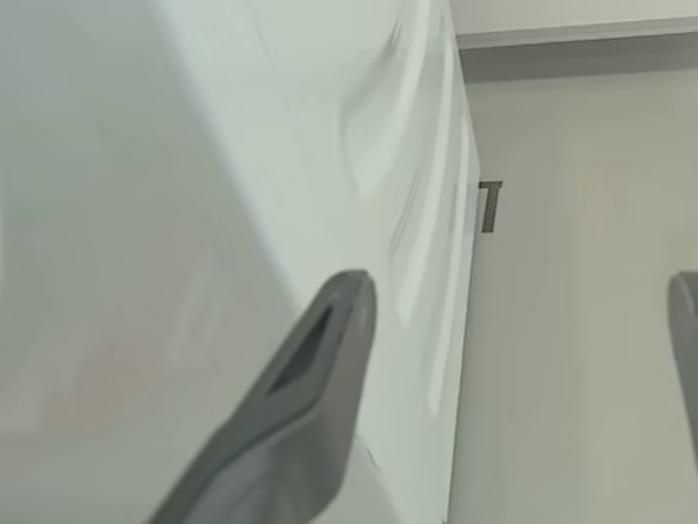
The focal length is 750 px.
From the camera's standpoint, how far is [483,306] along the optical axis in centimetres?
65.2

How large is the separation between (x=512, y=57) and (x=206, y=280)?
0.752m

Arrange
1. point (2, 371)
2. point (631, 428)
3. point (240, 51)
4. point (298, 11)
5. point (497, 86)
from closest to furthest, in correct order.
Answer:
point (240, 51), point (298, 11), point (2, 371), point (631, 428), point (497, 86)

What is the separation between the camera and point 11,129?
0.250 metres

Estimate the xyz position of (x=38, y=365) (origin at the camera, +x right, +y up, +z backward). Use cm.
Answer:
(-12.7, -4.3, -34.1)

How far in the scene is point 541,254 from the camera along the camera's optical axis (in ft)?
2.239

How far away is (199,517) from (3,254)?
0.249 m

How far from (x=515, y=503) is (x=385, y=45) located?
1.045 ft

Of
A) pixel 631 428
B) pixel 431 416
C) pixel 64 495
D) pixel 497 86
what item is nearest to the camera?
pixel 64 495

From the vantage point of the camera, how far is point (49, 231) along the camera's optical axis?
281 mm

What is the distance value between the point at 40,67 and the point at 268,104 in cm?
7.2

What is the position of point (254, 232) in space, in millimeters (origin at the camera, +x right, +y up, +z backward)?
(-31, 10, -269)

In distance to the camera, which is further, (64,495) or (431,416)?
(431,416)

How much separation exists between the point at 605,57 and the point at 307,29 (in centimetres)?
69.3

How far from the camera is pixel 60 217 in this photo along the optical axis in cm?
27.5

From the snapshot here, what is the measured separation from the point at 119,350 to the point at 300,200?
0.099 metres

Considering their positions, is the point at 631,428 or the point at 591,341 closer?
the point at 631,428

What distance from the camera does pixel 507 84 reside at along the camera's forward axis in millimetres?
900

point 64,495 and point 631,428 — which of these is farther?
point 631,428

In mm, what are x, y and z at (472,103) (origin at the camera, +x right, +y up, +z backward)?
(149, 192, -886)

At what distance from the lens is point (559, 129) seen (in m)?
0.811

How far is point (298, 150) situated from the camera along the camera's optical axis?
0.971 feet

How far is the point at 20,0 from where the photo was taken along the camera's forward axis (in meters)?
0.217
